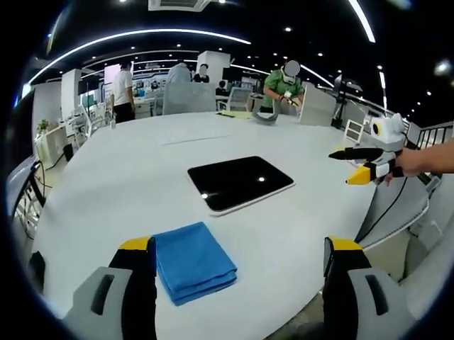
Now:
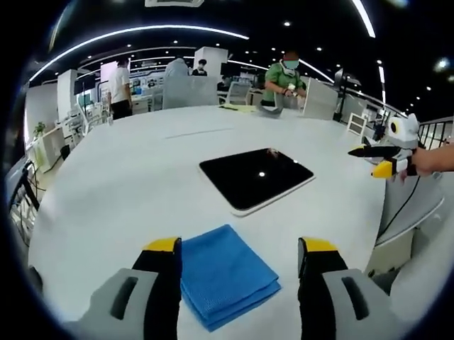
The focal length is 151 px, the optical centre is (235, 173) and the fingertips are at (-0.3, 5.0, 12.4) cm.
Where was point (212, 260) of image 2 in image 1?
[185, 250]
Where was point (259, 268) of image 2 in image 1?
[220, 260]
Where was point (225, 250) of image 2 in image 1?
[196, 243]
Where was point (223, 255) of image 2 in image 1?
[194, 247]
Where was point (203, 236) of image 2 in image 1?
[180, 229]
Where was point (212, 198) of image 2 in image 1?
[195, 201]
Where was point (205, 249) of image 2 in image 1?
[181, 241]
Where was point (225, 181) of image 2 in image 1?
[208, 186]
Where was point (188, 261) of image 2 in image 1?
[165, 250]
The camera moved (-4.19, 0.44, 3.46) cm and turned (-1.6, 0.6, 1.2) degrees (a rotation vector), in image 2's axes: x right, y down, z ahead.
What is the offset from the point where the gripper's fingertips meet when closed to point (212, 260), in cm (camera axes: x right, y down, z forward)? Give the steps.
In image 1: (185, 250)
Lens distortion: too large to triangulate
Depth by eye ≈ 14.0 cm
Right of the camera ≈ -2.5 cm
Down from the camera ≈ 9.4 cm
Offset = (right, down, depth) - fingertips = (-2.5, 9.4, 14.0) - (-0.3, 5.0, 12.4) = (-2.2, 4.4, 1.6) cm
Between the fingers? no
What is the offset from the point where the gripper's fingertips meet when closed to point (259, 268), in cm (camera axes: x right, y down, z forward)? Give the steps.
In image 1: (220, 260)
Lens distortion: too large to triangulate
Depth by eye ≈ 13.5 cm
Right of the camera ≈ 2.5 cm
Down from the camera ≈ 10.1 cm
Offset = (right, down, depth) - fingertips = (2.5, 10.1, 13.5) - (-0.3, 5.0, 12.4) = (2.8, 5.1, 1.1) cm
Between the fingers? no
